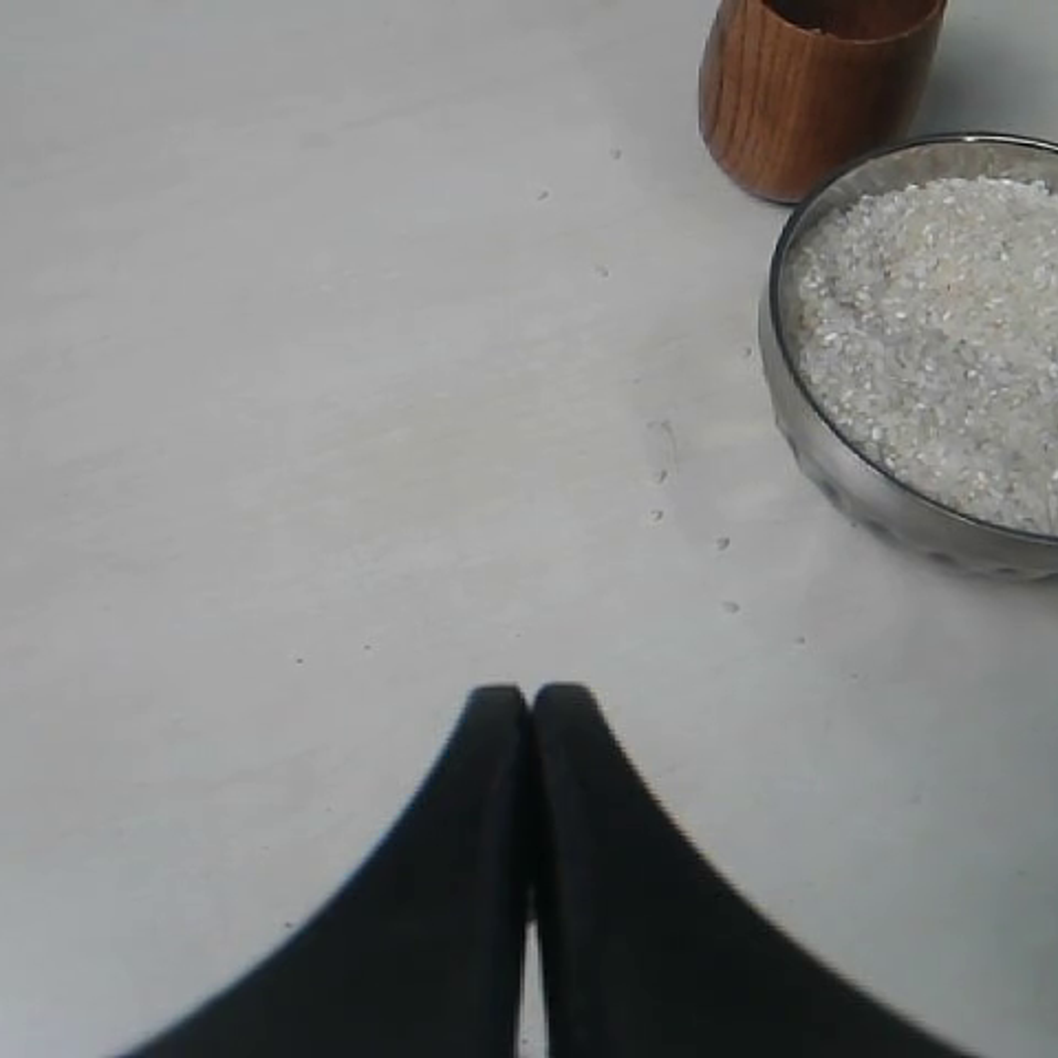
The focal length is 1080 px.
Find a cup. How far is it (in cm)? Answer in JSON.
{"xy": [812, 82], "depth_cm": 34.9}
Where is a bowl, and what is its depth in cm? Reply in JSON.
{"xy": [904, 516], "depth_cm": 28.4}
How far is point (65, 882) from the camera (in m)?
0.29
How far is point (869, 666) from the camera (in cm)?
32.1
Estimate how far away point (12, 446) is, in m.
0.35
